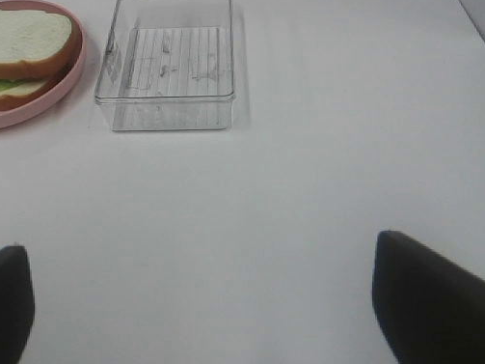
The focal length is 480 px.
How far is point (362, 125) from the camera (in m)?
0.47
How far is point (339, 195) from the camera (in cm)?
41.8
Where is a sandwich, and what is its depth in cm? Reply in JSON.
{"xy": [0, 52], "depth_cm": 48.8}
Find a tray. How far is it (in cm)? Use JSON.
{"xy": [168, 59], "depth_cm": 55.3}
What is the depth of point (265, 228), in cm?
40.1
